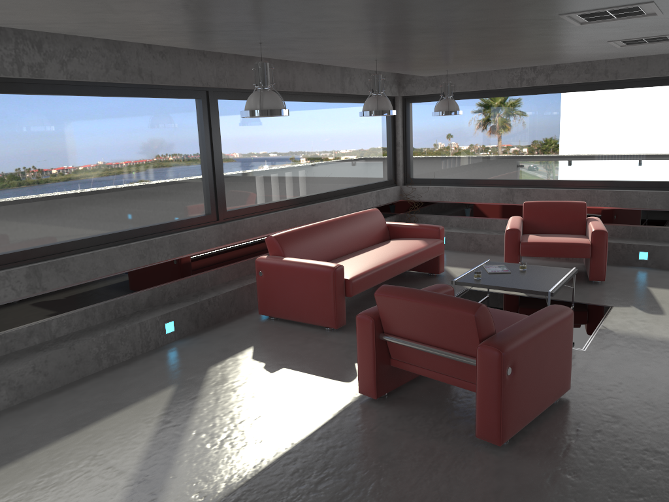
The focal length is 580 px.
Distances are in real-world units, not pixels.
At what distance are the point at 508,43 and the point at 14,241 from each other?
4.56m

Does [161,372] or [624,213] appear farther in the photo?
[624,213]

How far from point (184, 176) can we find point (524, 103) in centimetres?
533

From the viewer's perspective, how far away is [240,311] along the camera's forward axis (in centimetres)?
642

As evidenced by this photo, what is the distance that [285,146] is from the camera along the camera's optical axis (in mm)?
7549

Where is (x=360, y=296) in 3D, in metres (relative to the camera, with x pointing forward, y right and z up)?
(6.91, 0.31, -0.54)

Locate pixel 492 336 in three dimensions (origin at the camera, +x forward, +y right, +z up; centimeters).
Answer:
(357, 97, -52)

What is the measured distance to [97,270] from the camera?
5265 mm

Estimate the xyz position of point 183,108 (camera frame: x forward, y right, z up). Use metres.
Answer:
(6.11, -1.60, 1.51)

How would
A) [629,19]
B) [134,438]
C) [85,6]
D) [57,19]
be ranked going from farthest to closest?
[629,19] > [134,438] > [57,19] > [85,6]

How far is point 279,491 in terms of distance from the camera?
3.22 m

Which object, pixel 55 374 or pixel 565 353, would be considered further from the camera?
pixel 55 374

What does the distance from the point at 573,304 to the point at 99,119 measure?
5.10 meters

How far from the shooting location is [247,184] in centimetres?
703

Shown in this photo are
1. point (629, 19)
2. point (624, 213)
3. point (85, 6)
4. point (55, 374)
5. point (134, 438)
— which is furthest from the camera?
point (624, 213)

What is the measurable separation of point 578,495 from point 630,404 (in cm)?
124

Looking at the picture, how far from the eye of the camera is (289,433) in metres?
3.84

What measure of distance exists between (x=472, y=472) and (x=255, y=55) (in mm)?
3882

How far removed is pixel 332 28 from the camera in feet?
13.2

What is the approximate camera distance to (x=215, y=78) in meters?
6.26

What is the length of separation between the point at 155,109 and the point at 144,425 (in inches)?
127

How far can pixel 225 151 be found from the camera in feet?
21.9

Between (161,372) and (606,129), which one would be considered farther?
(606,129)
